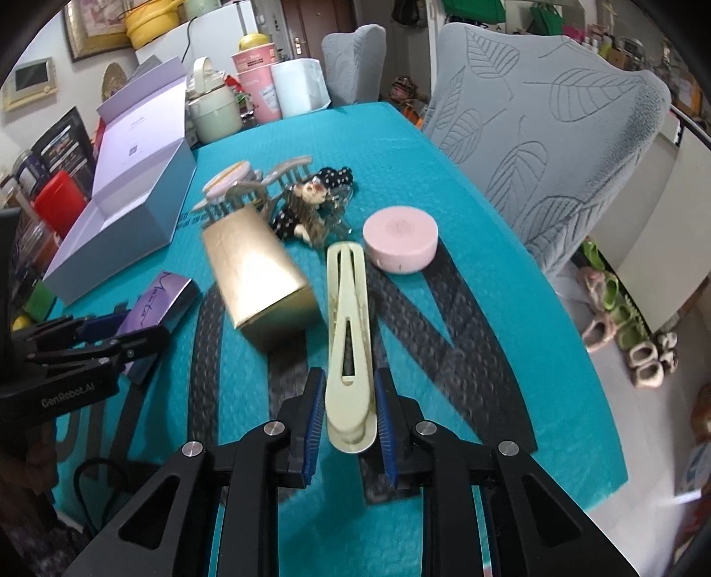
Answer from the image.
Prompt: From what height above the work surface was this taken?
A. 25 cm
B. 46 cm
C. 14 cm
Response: C.

